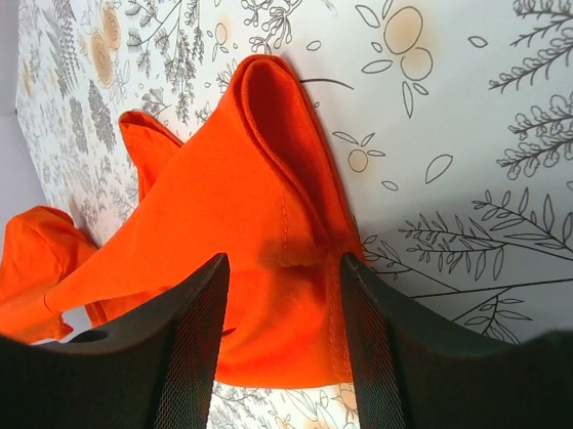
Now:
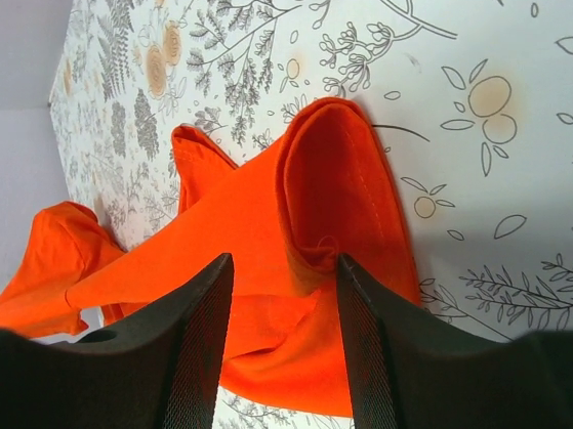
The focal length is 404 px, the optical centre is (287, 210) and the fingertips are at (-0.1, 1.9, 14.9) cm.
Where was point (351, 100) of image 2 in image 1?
[277, 56]
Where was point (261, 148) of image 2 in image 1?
[204, 123]
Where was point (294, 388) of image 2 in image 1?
[263, 366]
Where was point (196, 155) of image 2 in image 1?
[145, 139]
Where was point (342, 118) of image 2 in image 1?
[271, 75]
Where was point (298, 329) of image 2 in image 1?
[254, 303]
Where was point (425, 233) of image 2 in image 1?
[362, 189]
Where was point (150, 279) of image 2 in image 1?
[118, 273]
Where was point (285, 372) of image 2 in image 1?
[253, 350]
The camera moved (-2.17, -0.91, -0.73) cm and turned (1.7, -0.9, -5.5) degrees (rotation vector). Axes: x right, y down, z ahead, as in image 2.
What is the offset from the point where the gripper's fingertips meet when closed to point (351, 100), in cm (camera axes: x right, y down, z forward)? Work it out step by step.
In image 1: (277, 56)
Lens distortion: small
Without the rotation = (277, 56) rotated by (-1.7, 0.9, 5.5) degrees = (297, 70)
Disparity in x = 297 - 351 = -54 px
Pixels from centre = 297 - 287 = 10 px
Depth = (focal length × move right - pixels from centre × move ahead) / disparity = (404 × (-2.17) - 10 × (-0.73)) / (-54) = (-876.68 - (-7.3)) / (-54) = -869.38 / (-54) = 16.1 cm
Right of the camera = (x - centre x) × depth / focal length = (351 - 287) × 16.1 / 404 = 2.6 cm
Down from the camera = (y - centre y) × depth / focal length = (100 - 210) × 16.1 / 404 = -4.4 cm
Offset = (right, down, depth) - fingertips = (2.6, -4.4, 16.1) - (-0.1, 1.9, 14.9) = (2.7, -6.3, 1.2) cm
Between the fingers? no
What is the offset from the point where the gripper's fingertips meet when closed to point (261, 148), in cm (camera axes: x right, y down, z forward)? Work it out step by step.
In image 1: (204, 123)
Lens distortion: small
Without the rotation = (204, 123) rotated by (-1.7, 0.9, 5.5) degrees = (219, 129)
Disparity in x = 219 - 261 = -42 px
Pixels from centre = 219 - 287 = -68 px
Depth = (focal length × move right - pixels from centre × move ahead) / disparity = (404 × (-2.17) - (-68) × (-0.73)) / (-42) = (-876.68 - 49.64) / (-42) = -926.32 / (-42) = 22.1 cm
Right of the camera = (x - centre x) × depth / focal length = (261 - 287) × 22.1 / 404 = -1.4 cm
Down from the camera = (y - centre y) × depth / focal length = (148 - 210) × 22.1 / 404 = -3.4 cm
Offset = (right, down, depth) - fingertips = (-1.4, -3.4, 22.1) - (-0.1, 1.9, 14.9) = (-1.3, -5.3, 7.2) cm
Between the fingers? no
